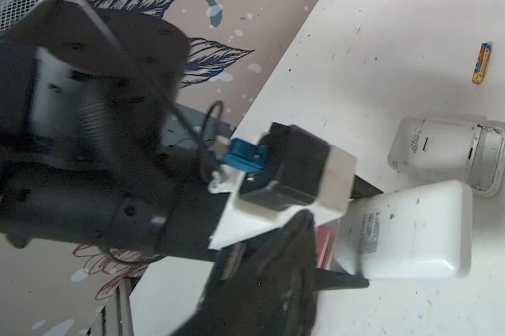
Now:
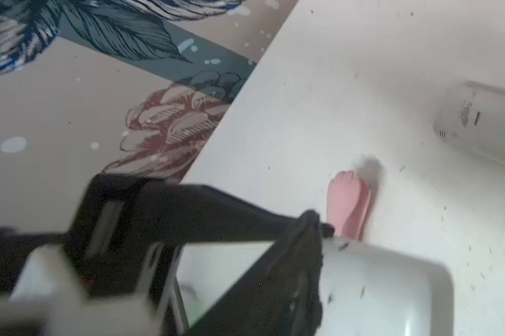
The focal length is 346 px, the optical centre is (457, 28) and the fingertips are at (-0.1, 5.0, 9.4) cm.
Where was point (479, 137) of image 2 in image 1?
[427, 161]
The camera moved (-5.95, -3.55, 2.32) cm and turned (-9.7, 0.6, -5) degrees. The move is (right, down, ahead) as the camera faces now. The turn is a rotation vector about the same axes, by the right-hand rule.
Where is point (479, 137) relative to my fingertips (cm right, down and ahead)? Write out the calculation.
In image 1: (427, 161)
Lens distortion: small
With the camera's turn undone = (427, 161) rotated by (9.7, -0.6, 5) degrees = (416, 94)
Parallax in x = 416 - 479 = -63 px
Pixels from centre = 416 - 457 = -41 px
Depth = (focal length * move right - pixels from centre * move ahead) / parallax = (346 * (-5.95) - (-41) * 2.32) / (-63) = (-2058.7 - (-95.12)) / (-63) = -1963.58 / (-63) = 31.2 cm
Right of the camera: about 1.9 cm
Down from the camera: about 9.2 cm
From the fingertips = (right, down, depth) - fingertips = (1.9, 9.2, 31.2) - (-0.1, 5.0, 9.4) = (2.0, 4.2, 21.8) cm
Would the fingertips close on that exact spot? no
